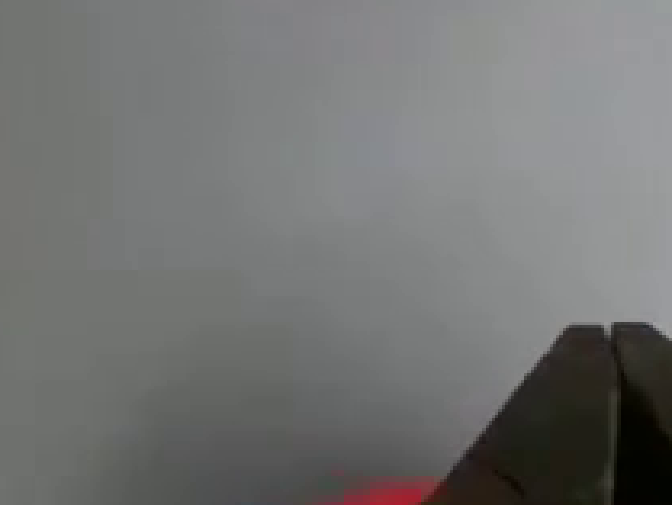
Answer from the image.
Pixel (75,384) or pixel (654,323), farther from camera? pixel (654,323)
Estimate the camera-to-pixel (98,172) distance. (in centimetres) around 13.8 centimetres
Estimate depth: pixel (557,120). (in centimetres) around 15.6 centimetres
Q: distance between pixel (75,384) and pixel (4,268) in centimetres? around 1.9 centimetres
